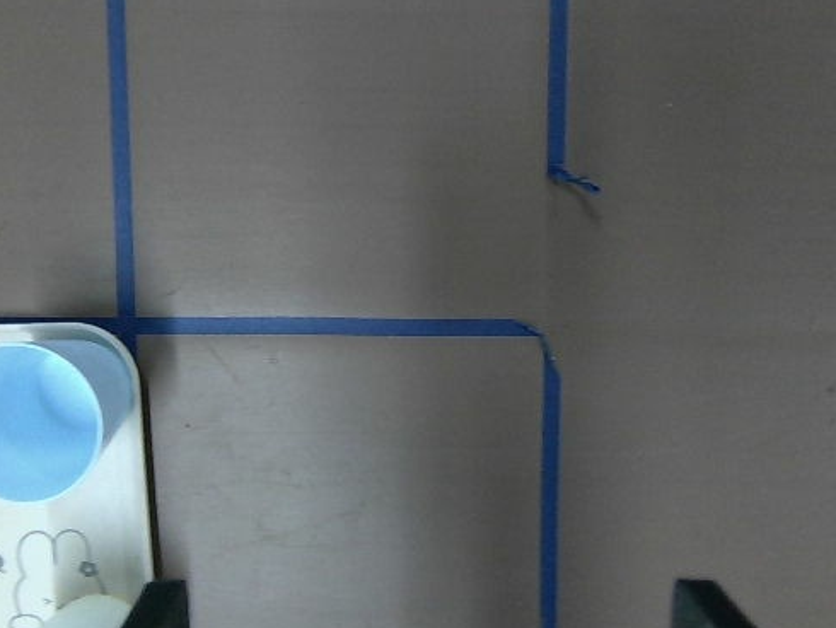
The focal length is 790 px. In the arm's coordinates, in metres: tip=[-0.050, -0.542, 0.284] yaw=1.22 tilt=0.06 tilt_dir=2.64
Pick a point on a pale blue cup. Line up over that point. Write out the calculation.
Pale blue cup: pixel (28, 412)
Where the gripper would land: (398, 384)
Error right in the picture ≈ -0.205 m
Error up in the picture ≈ -0.009 m
Picture right, in the arm's axes = (cos(yaw), sin(yaw)) = (cos(1.22), sin(1.22)) = (0.344, 0.939)
Picture up, in the arm's axes = (-sin(yaw), cos(yaw)) = (-0.939, 0.344)
Move = error right · picture right + error up · picture up = -0.205 · (0.344, 0.939) + (-0.009) · (-0.939, 0.344) = (-0.062, -0.196) m
Goal = tip + move = (-0.050, -0.542) + (-0.062, -0.196) = (-0.112, -0.738) m
Length of the move = √((-0.062)² + (-0.196)²) = 0.206 m
Lined up already (within 0.02 m)? 0.206 ≥ 0.02, so no
